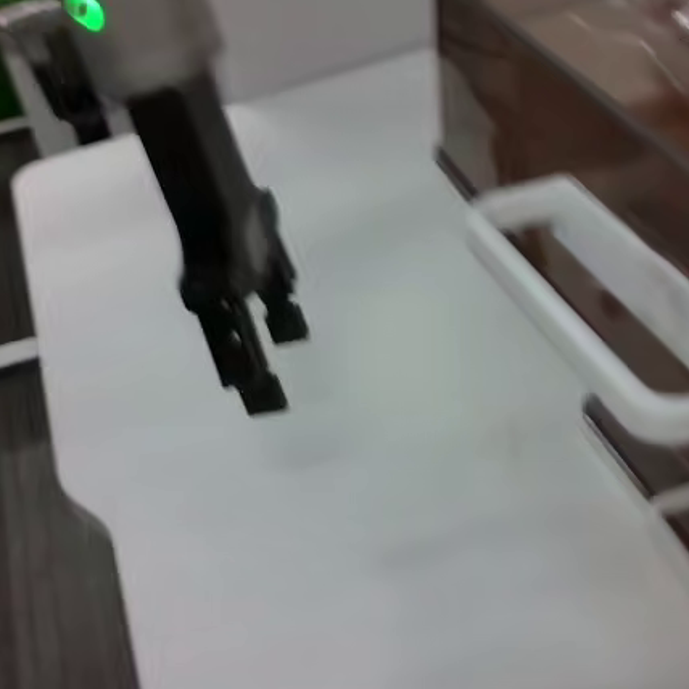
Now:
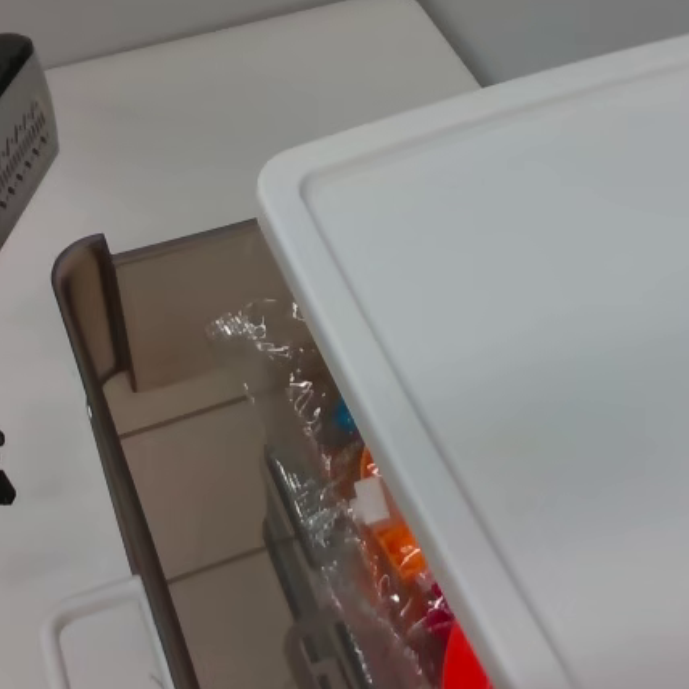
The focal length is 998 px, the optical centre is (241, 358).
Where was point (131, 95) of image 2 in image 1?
[380, 95]
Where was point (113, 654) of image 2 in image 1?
[440, 528]
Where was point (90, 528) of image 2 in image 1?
[397, 422]
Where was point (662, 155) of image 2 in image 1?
out of view
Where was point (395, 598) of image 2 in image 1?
out of view
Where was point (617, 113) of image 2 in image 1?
out of view
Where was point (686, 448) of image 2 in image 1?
out of view
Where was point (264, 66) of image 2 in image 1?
hidden
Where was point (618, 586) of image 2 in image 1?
out of view
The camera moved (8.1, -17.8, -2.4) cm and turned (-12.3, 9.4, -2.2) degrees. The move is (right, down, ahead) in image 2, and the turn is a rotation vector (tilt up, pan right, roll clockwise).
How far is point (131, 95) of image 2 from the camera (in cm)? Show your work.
Same point in image 1: (380, 95)
Lens distortion: small
Without the rotation = (380, 95) rotated by (12.3, -9.4, 2.2) degrees = (235, -145)
Disparity in y = -145 − 95 = -240 px
Pixels from centre = -145 − 358 = -503 px
Depth = (focal length × move down − pixels from centre × move ahead) ÷ disparity = (998 × (-17.8) − (-503) × (-2.4)) ÷ (-240) = (-17764.4 − 1207.2) ÷ (-240) = -18971.6 ÷ (-240) = 79.0 cm
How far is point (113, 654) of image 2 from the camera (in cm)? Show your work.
Same point in image 1: (440, 528)
Lens distortion: small
Without the rotation = (440, 528) rotated by (12.3, -9.4, 2.2) degrees = (269, 315)
Disparity in y = 315 − 654 = -339 px
Pixels from centre = 315 − 358 = -43 px
Depth = (focal length × move down − pixels from centre × move ahead) ÷ disparity = (998 × (-17.8) − (-43) × (-2.4)) ÷ (-339) = (-17764.4 − 103.2) ÷ (-339) = -17867.6 ÷ (-339) = 52.7 cm
